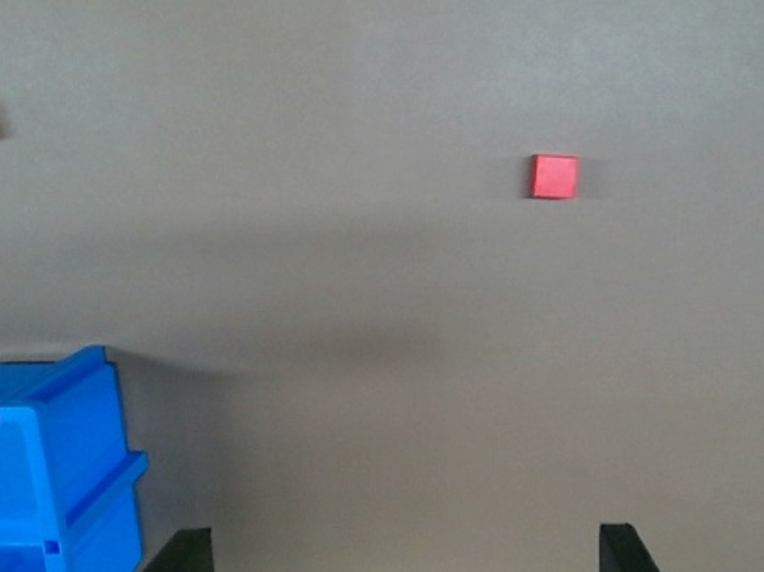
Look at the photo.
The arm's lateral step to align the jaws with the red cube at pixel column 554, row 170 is 10.4 centimetres right.
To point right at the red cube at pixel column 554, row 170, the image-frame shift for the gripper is up.
